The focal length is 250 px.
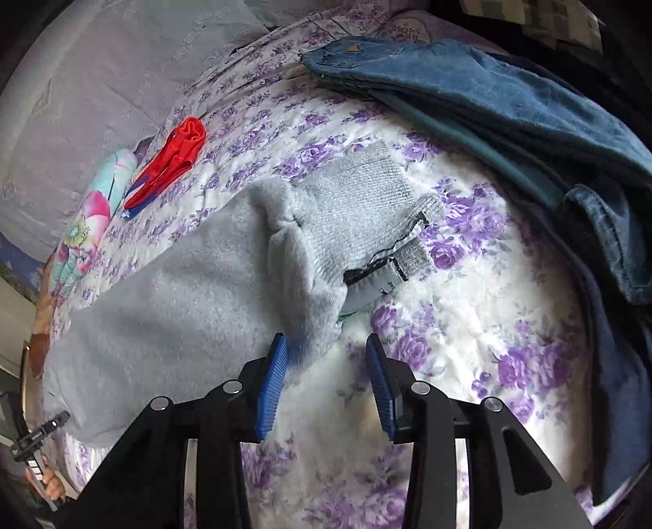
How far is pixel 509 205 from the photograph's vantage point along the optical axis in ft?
0.405

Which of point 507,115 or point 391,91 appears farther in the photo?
point 391,91

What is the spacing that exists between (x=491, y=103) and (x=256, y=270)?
22.3cm

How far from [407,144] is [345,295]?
15.2 centimetres

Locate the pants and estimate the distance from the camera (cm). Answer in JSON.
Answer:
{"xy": [183, 293], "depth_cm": 15.2}

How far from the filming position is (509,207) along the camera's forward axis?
12.3 centimetres

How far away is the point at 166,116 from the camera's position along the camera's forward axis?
0.538 m

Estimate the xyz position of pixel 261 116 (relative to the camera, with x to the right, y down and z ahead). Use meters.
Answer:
(-0.114, -0.277, 0.357)

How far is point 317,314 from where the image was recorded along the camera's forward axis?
0.118m

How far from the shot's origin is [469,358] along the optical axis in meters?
0.098

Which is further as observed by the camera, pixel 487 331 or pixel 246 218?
pixel 246 218

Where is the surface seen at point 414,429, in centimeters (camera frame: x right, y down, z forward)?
(2.6, 4.6, 6.3)

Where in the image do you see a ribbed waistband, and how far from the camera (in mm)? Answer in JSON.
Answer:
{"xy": [354, 216], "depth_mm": 130}

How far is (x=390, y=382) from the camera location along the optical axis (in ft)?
0.266

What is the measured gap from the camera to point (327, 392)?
0.120 m

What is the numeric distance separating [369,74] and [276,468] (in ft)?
1.212

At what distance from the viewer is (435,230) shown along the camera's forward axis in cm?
13.7

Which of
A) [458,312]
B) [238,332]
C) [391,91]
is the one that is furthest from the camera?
[391,91]

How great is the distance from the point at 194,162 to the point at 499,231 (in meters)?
0.468
